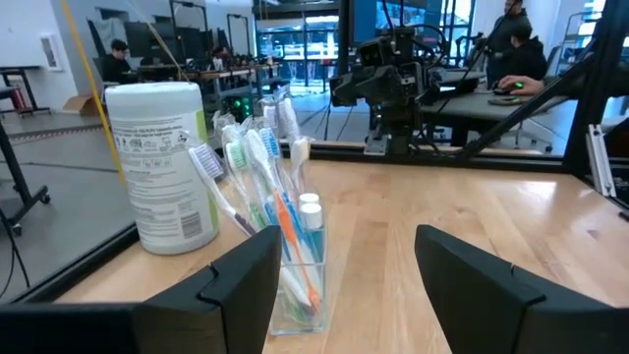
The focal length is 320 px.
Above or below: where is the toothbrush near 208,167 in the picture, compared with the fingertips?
Above.
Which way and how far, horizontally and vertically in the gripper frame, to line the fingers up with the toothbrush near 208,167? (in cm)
Left by 10.3 centimetres; down by 2.8 centimetres.
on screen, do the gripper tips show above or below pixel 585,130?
Below.
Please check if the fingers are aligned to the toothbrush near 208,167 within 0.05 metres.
No
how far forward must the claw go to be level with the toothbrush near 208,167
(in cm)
16.3 centimetres.
